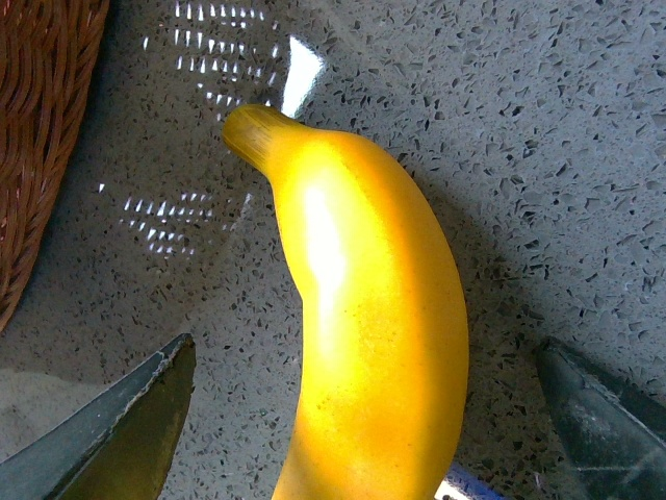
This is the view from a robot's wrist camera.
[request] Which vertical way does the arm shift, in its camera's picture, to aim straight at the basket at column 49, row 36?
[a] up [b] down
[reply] a
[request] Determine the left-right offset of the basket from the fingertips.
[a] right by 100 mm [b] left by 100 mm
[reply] b
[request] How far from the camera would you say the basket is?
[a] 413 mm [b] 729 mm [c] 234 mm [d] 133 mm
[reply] d
